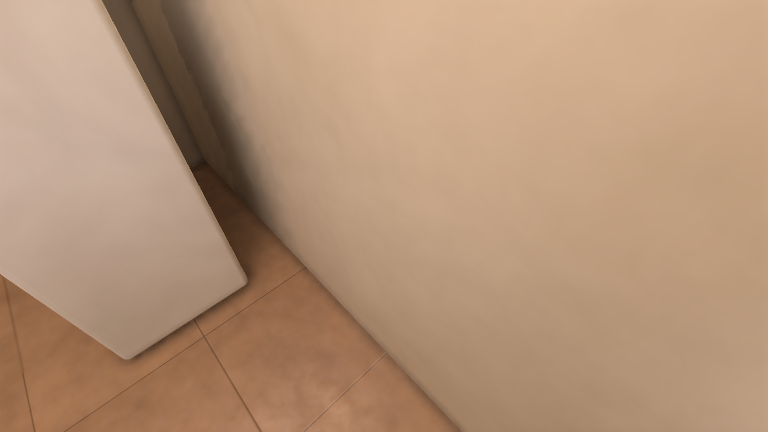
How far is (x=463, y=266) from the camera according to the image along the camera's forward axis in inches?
20.83

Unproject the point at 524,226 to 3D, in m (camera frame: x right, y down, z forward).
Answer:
(0.164, 0.012, 0.397)

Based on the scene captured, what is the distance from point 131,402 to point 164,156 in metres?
0.731

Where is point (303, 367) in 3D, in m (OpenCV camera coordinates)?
(-0.248, 0.466, 1.046)

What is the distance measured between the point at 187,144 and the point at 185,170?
3.068ft

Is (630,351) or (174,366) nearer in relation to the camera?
(630,351)

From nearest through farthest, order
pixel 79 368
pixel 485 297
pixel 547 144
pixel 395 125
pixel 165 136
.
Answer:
1. pixel 547 144
2. pixel 395 125
3. pixel 485 297
4. pixel 165 136
5. pixel 79 368

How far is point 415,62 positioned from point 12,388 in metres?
1.458

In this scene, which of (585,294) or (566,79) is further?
(585,294)

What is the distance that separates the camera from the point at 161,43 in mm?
1209

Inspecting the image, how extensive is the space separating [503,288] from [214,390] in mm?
940

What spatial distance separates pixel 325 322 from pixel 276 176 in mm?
511

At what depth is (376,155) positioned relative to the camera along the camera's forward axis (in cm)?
55.2

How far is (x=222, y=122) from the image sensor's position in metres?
1.141

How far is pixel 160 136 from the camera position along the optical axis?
0.769m

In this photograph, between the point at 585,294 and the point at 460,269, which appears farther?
the point at 460,269

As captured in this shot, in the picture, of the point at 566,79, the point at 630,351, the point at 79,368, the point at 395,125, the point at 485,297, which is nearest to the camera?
the point at 566,79

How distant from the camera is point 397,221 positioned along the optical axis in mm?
610

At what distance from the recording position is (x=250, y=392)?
997mm

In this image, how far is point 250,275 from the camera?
4.183 ft

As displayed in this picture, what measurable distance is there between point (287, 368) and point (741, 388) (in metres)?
1.012

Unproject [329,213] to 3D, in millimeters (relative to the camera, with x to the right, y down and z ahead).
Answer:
(-134, -6, 837)

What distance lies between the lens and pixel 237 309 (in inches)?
46.44
